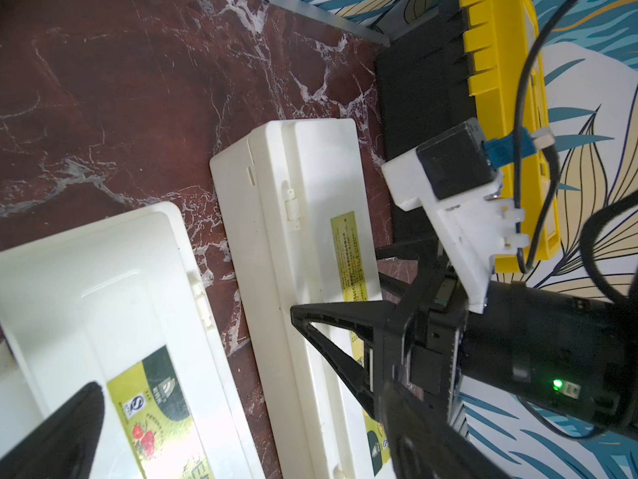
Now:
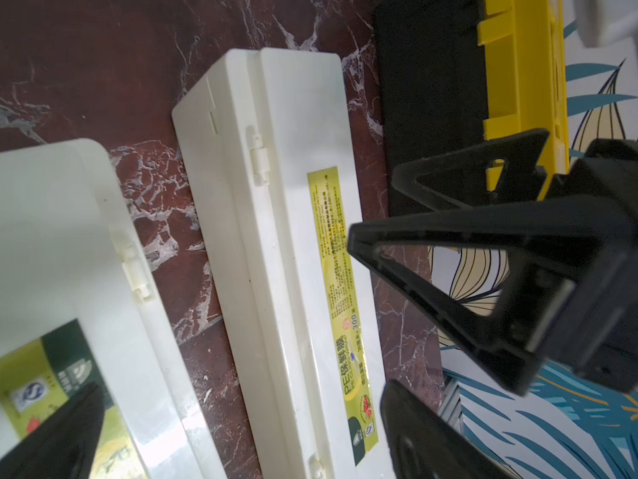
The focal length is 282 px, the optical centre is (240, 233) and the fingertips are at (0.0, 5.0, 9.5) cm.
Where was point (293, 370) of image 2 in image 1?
[319, 389]
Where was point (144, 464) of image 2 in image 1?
[210, 466]
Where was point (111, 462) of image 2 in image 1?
[187, 463]
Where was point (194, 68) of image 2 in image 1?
[226, 122]
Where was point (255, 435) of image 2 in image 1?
[278, 450]
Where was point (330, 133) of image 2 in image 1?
[348, 184]
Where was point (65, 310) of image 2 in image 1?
[158, 339]
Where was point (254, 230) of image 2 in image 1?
[287, 267]
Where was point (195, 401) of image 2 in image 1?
[243, 414]
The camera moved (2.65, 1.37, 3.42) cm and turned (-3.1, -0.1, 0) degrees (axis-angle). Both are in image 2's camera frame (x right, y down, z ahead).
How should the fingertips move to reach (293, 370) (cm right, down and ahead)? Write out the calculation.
Match in image 1: (319, 389)
Lens distortion: small
Without the rotation = (319, 389) rotated by (3.1, 0.1, 0) degrees = (317, 370)
Shift in x = 317 - 293 = 24 px
Pixels from centre = 317 - 240 = 77 px
Depth = (focal length * move right - pixels from centre * move ahead) / shift = (282 * 2.65 - 77 * 3.42) / 24 = (747.3 - 263.34) / 24 = 483.96 / 24 = 20.2 cm
Right of the camera ~ 3.8 cm
Down from the camera ~ 9.2 cm
From the fingertips = (right, down, depth) - fingertips = (3.8, 9.2, 20.2) - (0.0, 5.0, 9.5) = (3.8, 4.2, 10.7) cm
Between the fingers? no
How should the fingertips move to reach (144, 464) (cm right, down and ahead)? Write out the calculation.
Match in image 1: (210, 466)
Lens distortion: small
Without the rotation = (210, 466) rotated by (3.1, 0.1, 0) degrees = (212, 441)
Shift in x = 212 - 144 = 68 px
Pixels from centre = 212 - 240 = -28 px
Depth = (focal length * move right - pixels from centre * move ahead) / shift = (282 * 2.65 - (-28) * 3.42) / 68 = (747.3 - (-95.76)) / 68 = 843.06 / 68 = 12.4 cm
Right of the camera ~ -4.3 cm
Down from the camera ~ 9.6 cm
From the fingertips = (right, down, depth) - fingertips = (-4.3, 9.6, 12.4) - (0.0, 5.0, 9.5) = (-4.3, 4.6, 2.9) cm
Between the fingers? no
